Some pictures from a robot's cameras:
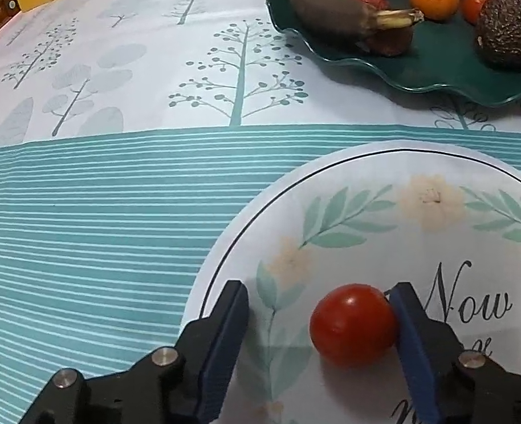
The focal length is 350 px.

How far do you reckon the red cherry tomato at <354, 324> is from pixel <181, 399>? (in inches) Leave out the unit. 2.2
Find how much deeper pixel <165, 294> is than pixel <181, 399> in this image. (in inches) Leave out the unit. 2.5
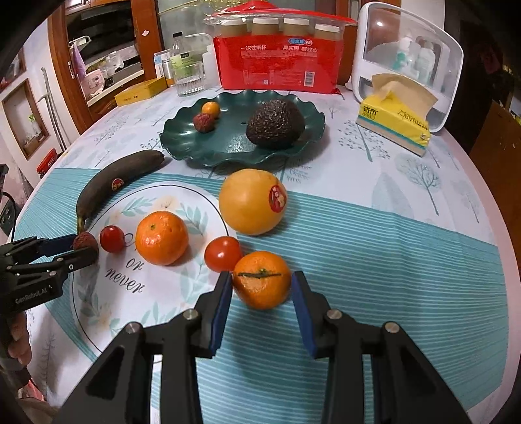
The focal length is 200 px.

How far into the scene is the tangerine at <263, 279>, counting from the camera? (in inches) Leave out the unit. 4.6
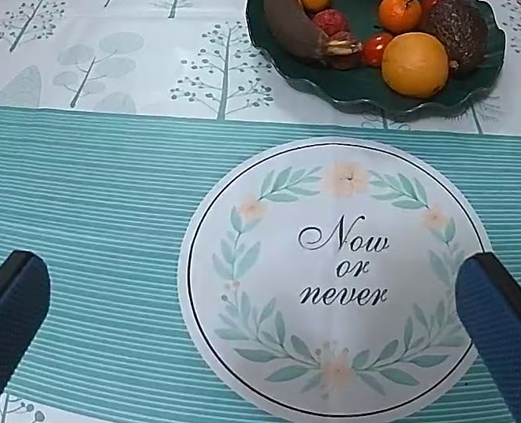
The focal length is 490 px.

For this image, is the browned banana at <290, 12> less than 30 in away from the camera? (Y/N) Y.
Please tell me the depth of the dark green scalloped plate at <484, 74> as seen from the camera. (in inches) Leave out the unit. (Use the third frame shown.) 14.5
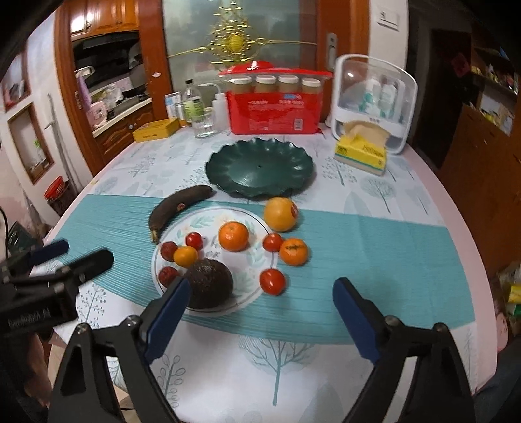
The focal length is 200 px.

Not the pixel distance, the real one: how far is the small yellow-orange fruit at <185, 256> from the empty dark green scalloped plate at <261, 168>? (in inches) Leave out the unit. 10.6
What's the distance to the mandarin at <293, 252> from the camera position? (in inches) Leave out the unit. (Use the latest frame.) 10.3
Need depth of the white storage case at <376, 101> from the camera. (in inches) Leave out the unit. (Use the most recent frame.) 18.2
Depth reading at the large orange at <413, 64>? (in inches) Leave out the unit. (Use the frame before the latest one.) 13.3
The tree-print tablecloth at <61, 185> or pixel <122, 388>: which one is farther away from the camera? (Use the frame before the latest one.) tree-print tablecloth at <61, 185>
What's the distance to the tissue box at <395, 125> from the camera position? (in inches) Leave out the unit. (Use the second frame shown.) 9.6
